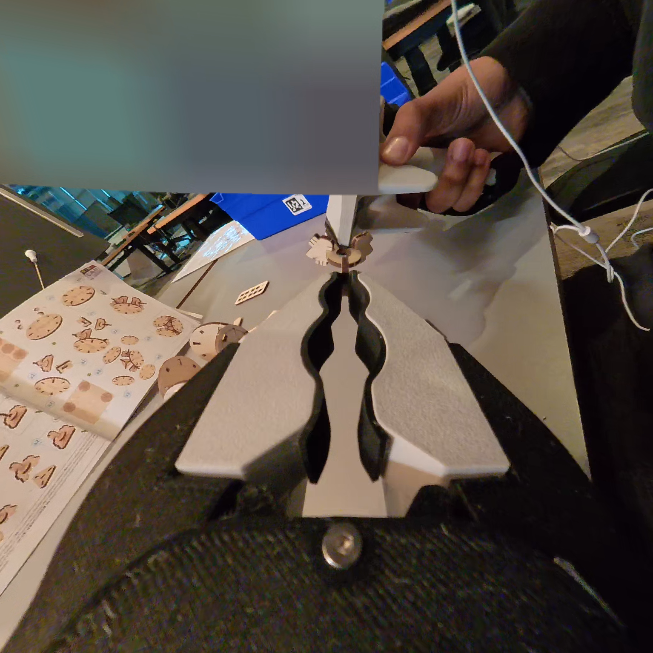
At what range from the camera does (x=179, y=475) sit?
0.219 ft

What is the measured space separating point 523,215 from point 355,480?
0.222 m

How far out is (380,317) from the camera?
0.344 feet

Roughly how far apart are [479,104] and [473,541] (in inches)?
10.21

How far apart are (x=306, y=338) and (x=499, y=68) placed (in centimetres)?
24.9

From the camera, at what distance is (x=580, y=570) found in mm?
50

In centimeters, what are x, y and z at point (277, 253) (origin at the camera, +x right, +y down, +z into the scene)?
(-7.2, -11.2, 52.3)

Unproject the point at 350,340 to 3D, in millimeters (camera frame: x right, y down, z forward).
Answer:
(20, 10, 274)

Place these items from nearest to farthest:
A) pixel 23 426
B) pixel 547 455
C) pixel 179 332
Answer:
1. pixel 547 455
2. pixel 23 426
3. pixel 179 332

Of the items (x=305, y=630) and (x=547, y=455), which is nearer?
(x=305, y=630)

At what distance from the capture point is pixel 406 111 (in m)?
0.200

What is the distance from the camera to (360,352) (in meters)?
0.120

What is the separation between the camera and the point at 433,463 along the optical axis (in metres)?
0.065

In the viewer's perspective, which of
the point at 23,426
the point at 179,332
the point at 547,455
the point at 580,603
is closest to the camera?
the point at 580,603

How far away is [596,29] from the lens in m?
0.211

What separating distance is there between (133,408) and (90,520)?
16.05 inches

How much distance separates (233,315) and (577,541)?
17.30 inches

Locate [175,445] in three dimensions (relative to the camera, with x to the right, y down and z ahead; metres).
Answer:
(-0.030, 0.023, 0.072)

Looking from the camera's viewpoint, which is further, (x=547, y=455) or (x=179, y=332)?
(x=179, y=332)

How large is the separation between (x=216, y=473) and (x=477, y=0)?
1866 mm

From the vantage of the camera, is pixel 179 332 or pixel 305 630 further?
pixel 179 332

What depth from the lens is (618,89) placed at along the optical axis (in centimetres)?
149.8

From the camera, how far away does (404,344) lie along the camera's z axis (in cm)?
9.4
